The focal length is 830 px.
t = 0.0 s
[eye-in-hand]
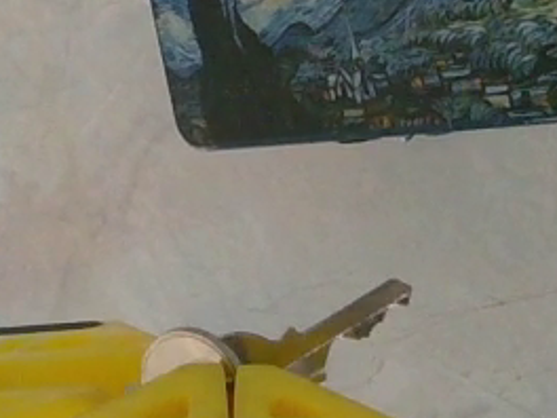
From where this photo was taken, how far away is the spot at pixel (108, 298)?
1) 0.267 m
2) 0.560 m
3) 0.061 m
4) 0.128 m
2)

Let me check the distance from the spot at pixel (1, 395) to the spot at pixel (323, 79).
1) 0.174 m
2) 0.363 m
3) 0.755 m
1)

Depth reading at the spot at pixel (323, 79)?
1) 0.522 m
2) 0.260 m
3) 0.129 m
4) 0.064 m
2)

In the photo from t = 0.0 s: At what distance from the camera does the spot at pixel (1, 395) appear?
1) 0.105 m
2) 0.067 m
1)

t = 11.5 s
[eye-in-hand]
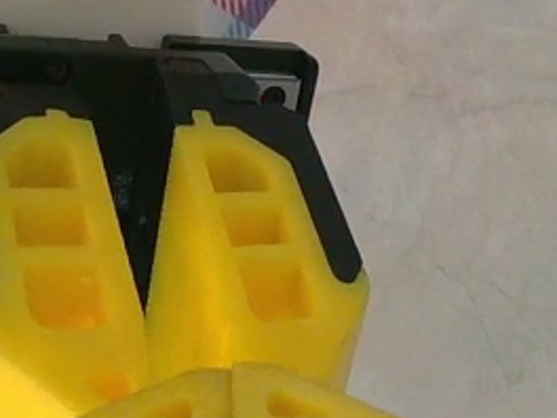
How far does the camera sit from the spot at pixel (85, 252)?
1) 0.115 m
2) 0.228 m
1)

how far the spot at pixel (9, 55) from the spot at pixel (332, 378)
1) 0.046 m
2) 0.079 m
2)

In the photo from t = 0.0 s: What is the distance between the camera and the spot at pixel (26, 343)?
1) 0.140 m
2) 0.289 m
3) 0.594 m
1)

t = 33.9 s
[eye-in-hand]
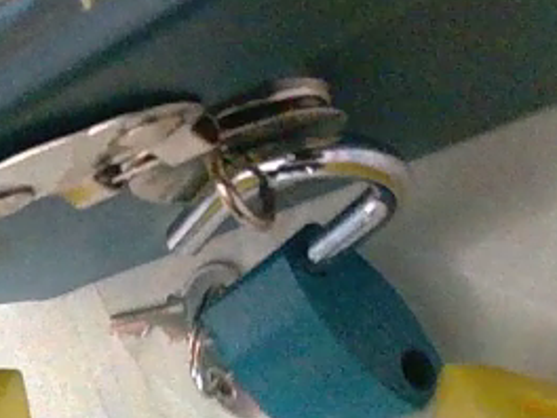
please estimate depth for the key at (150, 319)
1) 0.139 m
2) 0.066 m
1)

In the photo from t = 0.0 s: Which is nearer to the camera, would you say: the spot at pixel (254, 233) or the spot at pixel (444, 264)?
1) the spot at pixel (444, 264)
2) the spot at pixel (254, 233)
1)

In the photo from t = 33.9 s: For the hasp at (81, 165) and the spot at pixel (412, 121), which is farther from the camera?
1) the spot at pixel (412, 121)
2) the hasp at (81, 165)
1)

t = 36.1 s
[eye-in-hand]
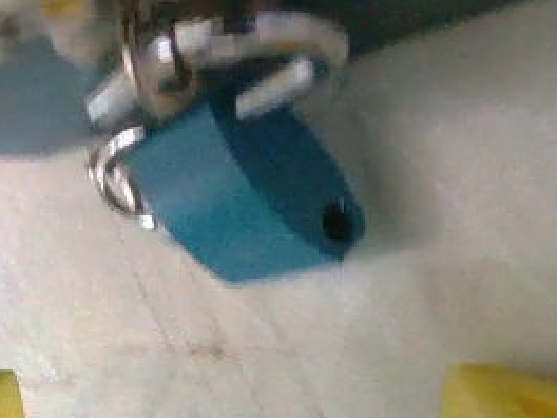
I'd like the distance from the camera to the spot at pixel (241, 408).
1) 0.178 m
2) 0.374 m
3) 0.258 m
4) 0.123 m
4)

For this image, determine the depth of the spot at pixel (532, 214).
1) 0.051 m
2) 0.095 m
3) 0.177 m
2)

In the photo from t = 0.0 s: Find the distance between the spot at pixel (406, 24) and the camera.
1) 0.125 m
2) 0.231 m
2)

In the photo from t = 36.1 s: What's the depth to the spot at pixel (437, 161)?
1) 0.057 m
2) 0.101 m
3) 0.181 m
2)

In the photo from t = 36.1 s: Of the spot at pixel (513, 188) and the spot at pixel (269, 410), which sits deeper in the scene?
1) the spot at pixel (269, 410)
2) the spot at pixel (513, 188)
1)

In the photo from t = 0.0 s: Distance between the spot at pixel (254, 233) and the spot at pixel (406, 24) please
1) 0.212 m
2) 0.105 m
1)

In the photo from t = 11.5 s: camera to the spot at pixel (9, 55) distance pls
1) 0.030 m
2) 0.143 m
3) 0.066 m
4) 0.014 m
2)

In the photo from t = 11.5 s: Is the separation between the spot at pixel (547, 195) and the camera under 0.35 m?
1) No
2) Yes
1)

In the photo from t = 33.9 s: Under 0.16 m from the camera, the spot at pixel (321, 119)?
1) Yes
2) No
1)

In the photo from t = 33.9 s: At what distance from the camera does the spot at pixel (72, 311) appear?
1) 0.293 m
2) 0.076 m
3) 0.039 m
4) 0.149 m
4)

